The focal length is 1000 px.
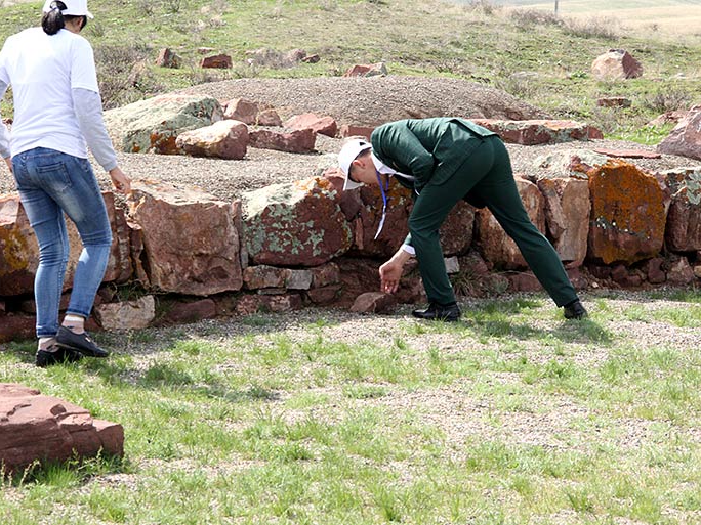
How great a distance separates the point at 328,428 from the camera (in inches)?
186

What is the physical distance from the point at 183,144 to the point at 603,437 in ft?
20.6

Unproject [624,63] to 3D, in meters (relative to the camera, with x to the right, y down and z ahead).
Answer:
(6.96, -5.05, 25.32)

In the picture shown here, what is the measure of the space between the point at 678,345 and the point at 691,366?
66cm

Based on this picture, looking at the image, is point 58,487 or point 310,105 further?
point 310,105

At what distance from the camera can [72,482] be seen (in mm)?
3890

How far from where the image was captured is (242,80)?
16205 millimetres

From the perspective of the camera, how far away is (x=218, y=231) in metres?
7.37

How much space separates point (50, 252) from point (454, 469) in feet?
9.21

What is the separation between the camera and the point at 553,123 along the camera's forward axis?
507 inches

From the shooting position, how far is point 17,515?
3535mm

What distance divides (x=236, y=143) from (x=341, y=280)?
8.49 feet

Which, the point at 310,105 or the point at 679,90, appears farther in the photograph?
the point at 679,90

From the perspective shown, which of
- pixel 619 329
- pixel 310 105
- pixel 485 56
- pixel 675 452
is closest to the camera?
pixel 675 452

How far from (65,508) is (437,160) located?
13.1 ft

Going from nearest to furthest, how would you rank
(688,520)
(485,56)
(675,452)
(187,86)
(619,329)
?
(688,520)
(675,452)
(619,329)
(187,86)
(485,56)

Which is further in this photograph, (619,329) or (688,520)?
(619,329)

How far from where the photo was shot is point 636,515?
3.76 metres

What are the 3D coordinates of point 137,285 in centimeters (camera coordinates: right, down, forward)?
(-153, 16, 715)

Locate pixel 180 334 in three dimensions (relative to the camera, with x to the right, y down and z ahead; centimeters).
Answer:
(-118, 50, 690)

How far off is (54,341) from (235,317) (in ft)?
6.24

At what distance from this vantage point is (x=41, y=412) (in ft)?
13.2

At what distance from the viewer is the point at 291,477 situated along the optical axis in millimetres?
4061
